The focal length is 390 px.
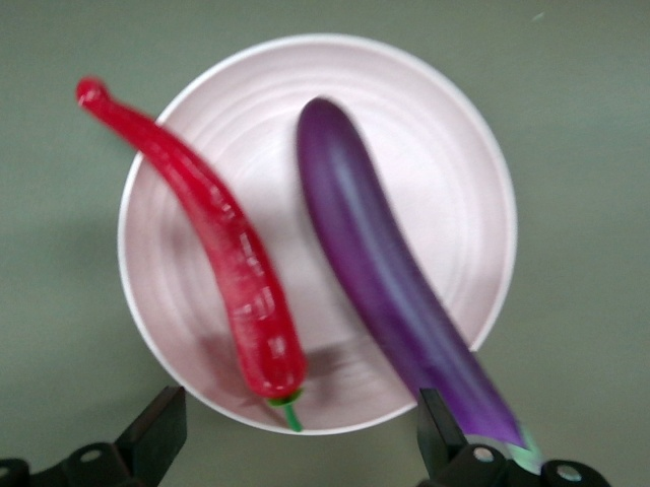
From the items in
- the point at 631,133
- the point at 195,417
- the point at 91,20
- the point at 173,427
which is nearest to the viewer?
the point at 173,427

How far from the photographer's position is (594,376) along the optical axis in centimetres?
26.1

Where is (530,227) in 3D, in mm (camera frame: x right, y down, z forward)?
(124, -12, 240)

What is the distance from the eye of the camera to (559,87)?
23.3 cm

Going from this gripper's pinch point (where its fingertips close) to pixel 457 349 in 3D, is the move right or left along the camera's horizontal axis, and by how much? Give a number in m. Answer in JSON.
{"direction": "right", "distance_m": 0.069}

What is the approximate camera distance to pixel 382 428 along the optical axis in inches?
9.23

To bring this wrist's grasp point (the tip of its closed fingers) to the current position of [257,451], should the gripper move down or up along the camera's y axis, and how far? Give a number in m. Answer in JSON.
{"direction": "down", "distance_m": 0.054}

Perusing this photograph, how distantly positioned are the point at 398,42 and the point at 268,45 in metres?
0.078

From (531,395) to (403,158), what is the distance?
0.175 meters

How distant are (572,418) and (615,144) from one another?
7.12 inches

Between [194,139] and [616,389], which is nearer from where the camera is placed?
[194,139]

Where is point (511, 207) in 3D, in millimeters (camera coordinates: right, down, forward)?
(96, -21, 206)

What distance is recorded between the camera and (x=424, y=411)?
13.9cm

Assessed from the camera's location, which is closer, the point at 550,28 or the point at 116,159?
the point at 116,159

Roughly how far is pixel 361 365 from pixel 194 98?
0.159 m

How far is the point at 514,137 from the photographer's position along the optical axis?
231mm

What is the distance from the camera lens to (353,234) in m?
0.174

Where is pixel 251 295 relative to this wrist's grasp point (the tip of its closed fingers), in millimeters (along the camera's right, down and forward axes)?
(-23, -41, 9)

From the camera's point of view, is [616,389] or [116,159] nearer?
[116,159]

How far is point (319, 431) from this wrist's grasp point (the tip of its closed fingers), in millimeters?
52

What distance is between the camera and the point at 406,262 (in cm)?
17.9

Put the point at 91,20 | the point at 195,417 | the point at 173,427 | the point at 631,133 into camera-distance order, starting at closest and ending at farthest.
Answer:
1. the point at 173,427
2. the point at 91,20
3. the point at 195,417
4. the point at 631,133

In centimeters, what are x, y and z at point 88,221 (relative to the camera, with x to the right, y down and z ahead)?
(-11.7, -1.3, 19.1)

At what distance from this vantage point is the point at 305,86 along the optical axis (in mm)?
196

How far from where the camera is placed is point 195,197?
16.6 centimetres

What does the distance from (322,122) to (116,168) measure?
104 millimetres

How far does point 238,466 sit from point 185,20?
23.8 cm
